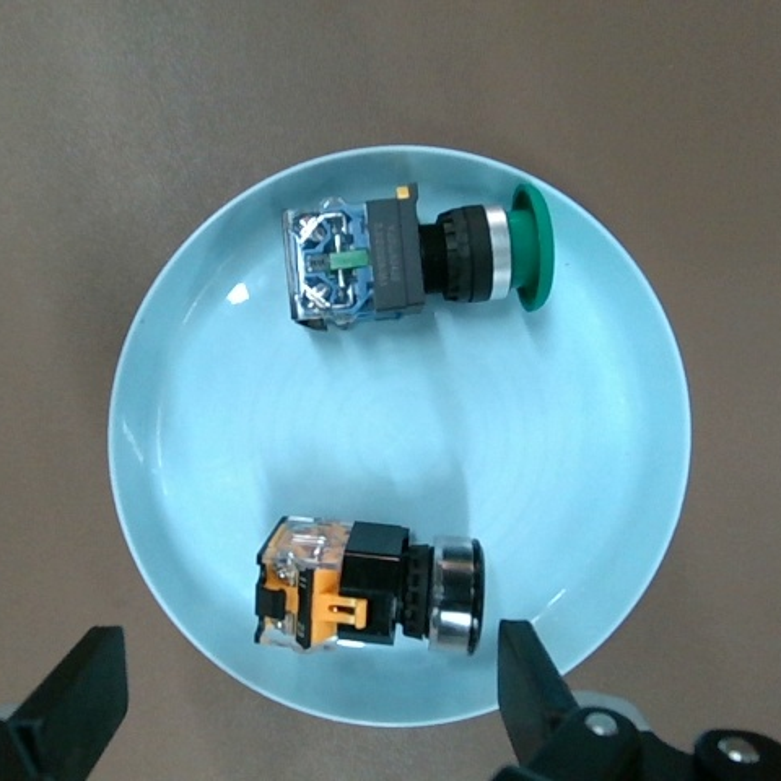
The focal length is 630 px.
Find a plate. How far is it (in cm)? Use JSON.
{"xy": [514, 430], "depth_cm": 21.4}
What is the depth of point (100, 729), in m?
0.135
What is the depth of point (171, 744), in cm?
21.9
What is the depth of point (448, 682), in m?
0.208
